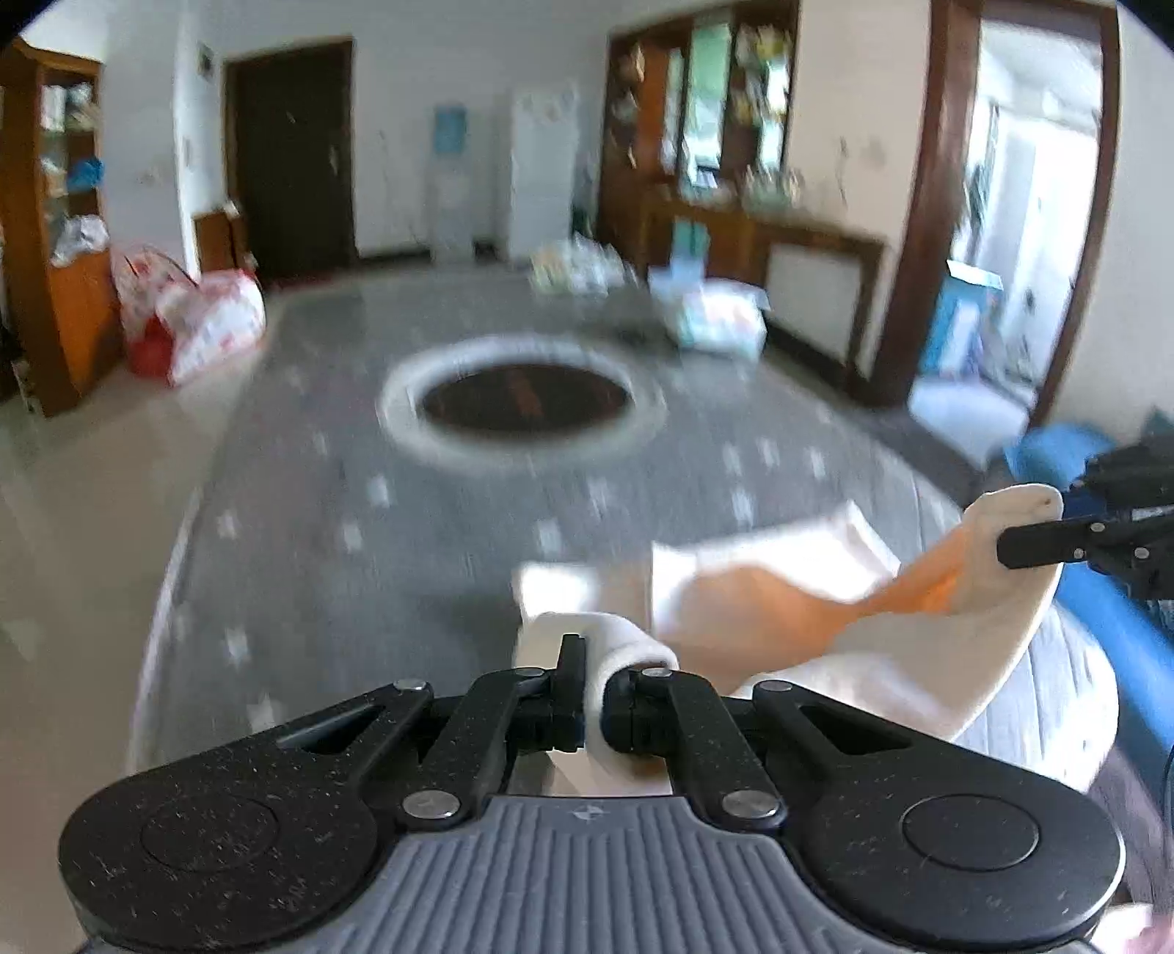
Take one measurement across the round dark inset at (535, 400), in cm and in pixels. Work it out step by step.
Real size ~ 23.0 cm
Edge pixels: (421, 404), (630, 397)
Size in pixels = sqrt((630 - 421)**2 + (404 - 397)**2) = 209 px
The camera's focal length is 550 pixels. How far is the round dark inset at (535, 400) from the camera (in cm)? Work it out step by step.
Distance from the camera = focal length * real size / size in pixels = 550 * 23.0 / 209 = 60.5 cm
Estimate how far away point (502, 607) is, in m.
0.342
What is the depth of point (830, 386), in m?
2.383
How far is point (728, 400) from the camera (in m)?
0.609
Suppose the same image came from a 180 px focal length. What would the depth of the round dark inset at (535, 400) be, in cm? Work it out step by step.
Distance from the camera = focal length * real size / size in pixels = 180 * 23.0 / 209 = 19.8 cm
